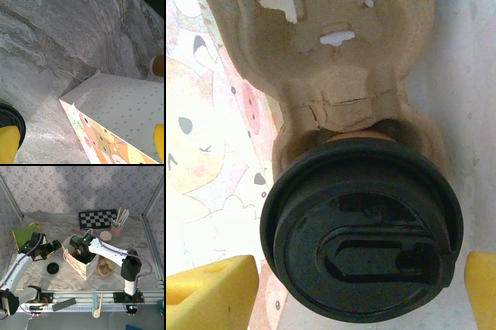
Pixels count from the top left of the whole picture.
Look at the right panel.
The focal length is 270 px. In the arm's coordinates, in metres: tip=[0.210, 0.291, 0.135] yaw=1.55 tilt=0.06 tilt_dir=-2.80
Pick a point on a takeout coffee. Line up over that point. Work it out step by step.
Takeout coffee: at (361, 230)
Where the gripper would land: (362, 248)
Gap right in the image ≈ 0.000 m
Gap up in the image ≈ 0.008 m
Image right, in the arm's axes = (cos(yaw), sin(yaw)) = (cos(1.55), sin(1.55)) = (0.021, 1.000)
Image up, in the arm's axes = (-sin(yaw), cos(yaw)) = (-1.000, 0.021)
Move = gap right * image right + gap up * image up = 0.000 * (0.021, 1.000) + 0.008 * (-1.000, 0.021) = (-0.008, 0.000) m
Goal = tip + move = (0.210, 0.291) + (-0.008, 0.000) = (0.202, 0.291) m
Distance to move = sqrt((-0.008)^2 + 0.000^2) = 0.008 m
Lined up before the move (within 0.02 m)? 0.008 < 0.02, so yes
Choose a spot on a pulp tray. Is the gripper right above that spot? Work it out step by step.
Pulp tray: at (343, 83)
Where the gripper would land: (362, 248)
Gap right in the image ≈ -0.009 m
Gap up in the image ≈ 0.055 m
Image right, in the arm's axes = (cos(yaw), sin(yaw)) = (cos(1.55), sin(1.55)) = (0.021, 1.000)
Image up, in the arm's axes = (-sin(yaw), cos(yaw)) = (-1.000, 0.021)
Move = gap right * image right + gap up * image up = -0.009 * (0.021, 1.000) + 0.055 * (-1.000, 0.021) = (-0.055, -0.008) m
Goal = tip + move = (0.210, 0.291) + (-0.055, -0.008) = (0.155, 0.283) m
Distance to move = sqrt((-0.055)^2 + (-0.008)^2) = 0.056 m
Lined up (within 0.02 m)? 0.056 >= 0.02, so no
